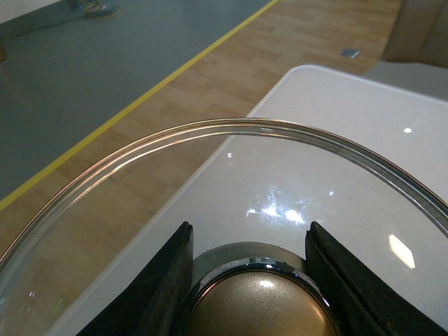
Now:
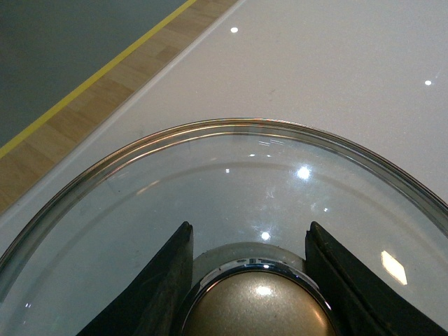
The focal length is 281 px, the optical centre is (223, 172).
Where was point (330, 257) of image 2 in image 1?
on the gripper
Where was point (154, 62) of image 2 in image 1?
[157, 117]
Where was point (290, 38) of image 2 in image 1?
[267, 167]
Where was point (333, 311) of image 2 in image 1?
on the gripper
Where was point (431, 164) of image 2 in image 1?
hidden
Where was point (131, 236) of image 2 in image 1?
hidden
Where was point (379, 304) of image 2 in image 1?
on the gripper
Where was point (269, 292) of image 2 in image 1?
moved
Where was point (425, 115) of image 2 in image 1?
[342, 229]
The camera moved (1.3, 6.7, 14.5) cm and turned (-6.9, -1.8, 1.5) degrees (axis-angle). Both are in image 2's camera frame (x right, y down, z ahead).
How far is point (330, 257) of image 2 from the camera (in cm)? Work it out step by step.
Same point in image 1: it moves with the camera, so can't triangulate
Depth ≈ 7.9 cm
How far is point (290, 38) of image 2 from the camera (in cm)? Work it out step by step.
Same point in image 1: (267, 167)
Lens distortion: small
Corrected for the turn = (267, 167) rotated by (6.9, 1.8, -1.5) degrees = (276, 131)
Shift in y = 131 − 38 = 93 px
Pixels from centre = 131 − 172 = -41 px
Depth = (focal length × move down − pixels from centre × move ahead) / shift = (281 × 6.7 − (-41) × 14.5) / 93 = (1882.7 − (-594.5)) / 93 = 2477.2 / 93 = 26.6 cm
